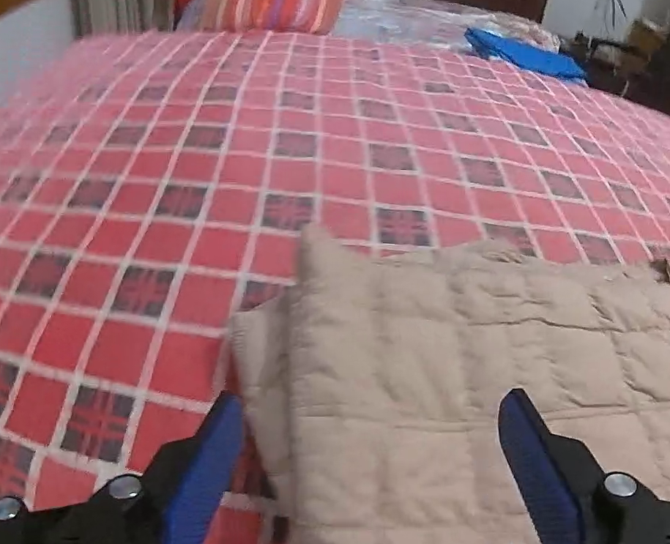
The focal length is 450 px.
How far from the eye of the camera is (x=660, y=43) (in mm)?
1843

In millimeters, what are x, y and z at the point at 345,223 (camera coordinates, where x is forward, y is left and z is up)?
(355, -9, 38)

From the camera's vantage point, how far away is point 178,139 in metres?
0.423

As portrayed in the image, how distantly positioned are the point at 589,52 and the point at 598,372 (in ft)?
8.368

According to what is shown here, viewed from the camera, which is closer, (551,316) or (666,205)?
(551,316)

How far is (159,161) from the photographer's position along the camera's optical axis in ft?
1.302

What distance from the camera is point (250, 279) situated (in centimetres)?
30.7

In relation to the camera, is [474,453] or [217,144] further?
[217,144]

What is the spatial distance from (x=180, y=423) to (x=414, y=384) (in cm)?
13.2

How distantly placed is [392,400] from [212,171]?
10.62 inches

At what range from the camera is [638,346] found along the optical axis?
0.855 ft

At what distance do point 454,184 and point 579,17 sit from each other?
109.04 inches

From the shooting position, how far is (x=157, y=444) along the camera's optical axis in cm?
22.1

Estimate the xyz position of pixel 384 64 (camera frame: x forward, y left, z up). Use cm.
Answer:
(60.2, -6.7, 30.2)

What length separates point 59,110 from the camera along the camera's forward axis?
1.510 feet

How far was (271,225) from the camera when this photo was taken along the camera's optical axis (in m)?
0.348

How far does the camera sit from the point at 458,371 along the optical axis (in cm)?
23.8

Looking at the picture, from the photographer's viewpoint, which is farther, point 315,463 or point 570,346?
point 570,346

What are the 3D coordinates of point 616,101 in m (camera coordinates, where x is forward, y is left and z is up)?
(0.654, -0.506, 0.315)

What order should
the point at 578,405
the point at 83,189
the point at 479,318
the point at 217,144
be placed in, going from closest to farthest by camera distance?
the point at 578,405
the point at 479,318
the point at 83,189
the point at 217,144

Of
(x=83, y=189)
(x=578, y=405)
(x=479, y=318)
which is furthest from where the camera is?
(x=83, y=189)

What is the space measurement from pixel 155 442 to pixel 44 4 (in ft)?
5.686

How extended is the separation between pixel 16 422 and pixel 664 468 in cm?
39.4
